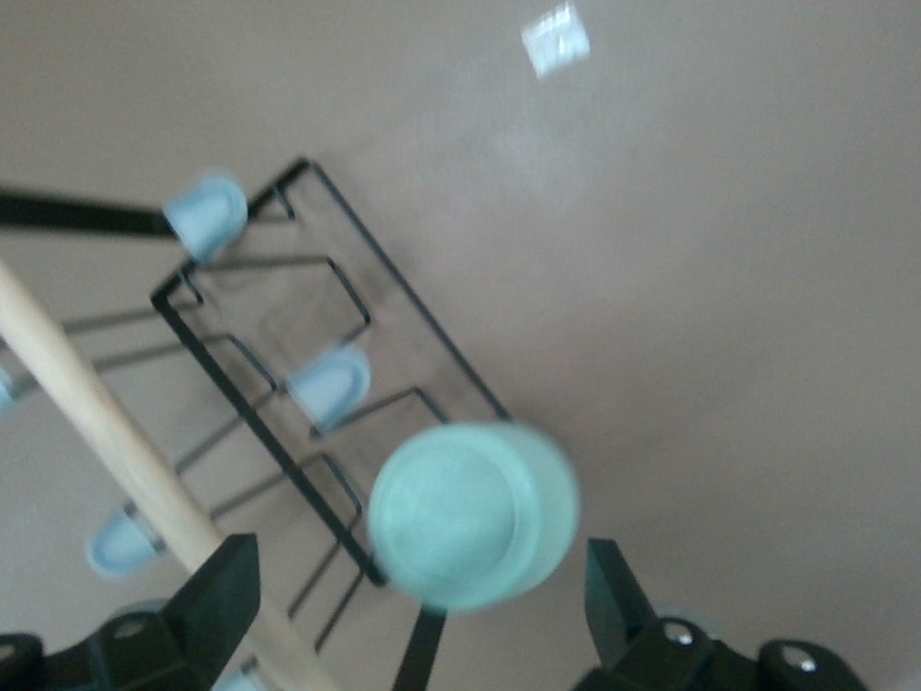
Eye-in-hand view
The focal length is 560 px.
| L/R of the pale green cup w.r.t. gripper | Right |
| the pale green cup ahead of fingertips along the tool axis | 2.0 in |
